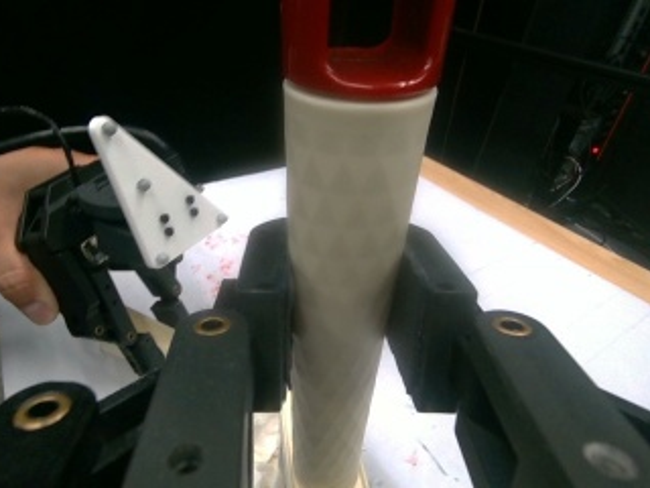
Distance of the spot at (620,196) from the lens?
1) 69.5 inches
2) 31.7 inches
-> 1)
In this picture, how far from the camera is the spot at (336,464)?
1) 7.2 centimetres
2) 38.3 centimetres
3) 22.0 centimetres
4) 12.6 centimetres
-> 4)
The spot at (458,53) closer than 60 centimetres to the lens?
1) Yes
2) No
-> 2)
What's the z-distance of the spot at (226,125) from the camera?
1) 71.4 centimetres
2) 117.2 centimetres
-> 2)
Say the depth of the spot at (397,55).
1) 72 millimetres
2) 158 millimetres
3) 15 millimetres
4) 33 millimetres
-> 1)
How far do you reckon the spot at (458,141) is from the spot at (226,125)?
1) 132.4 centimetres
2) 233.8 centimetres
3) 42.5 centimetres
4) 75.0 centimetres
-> 4)
